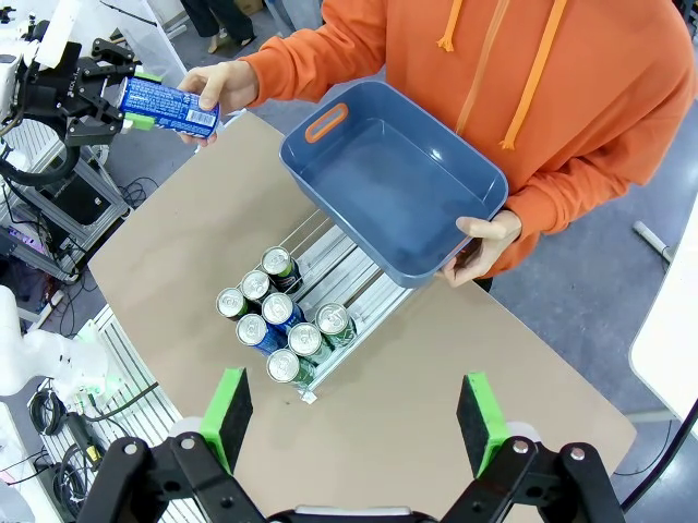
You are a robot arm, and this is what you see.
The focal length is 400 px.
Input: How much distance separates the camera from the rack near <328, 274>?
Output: approx. 30.3 in
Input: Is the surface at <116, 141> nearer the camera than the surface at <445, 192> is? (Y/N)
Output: N
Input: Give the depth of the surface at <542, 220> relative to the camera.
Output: approx. 19.2 in
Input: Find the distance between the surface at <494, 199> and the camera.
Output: approx. 20.4 in
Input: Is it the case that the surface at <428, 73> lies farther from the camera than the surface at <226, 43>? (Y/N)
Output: N
